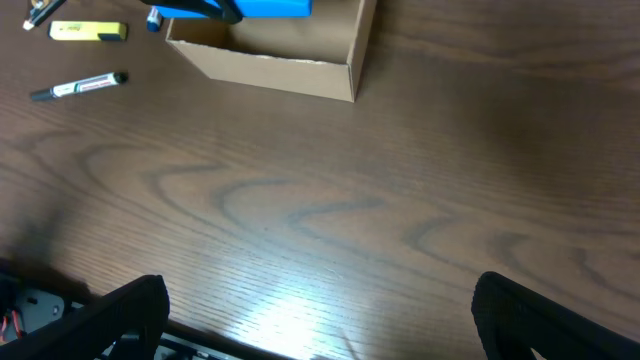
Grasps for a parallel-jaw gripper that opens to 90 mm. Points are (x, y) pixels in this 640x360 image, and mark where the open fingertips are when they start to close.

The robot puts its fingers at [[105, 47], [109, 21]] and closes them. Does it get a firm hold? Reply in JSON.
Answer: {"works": true}

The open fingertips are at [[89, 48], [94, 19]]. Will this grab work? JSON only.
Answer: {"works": true}

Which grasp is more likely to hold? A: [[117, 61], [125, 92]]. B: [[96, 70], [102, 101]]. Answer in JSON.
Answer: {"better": "B", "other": "off_balance"}

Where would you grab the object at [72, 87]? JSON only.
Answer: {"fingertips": [[80, 108], [83, 70]]}

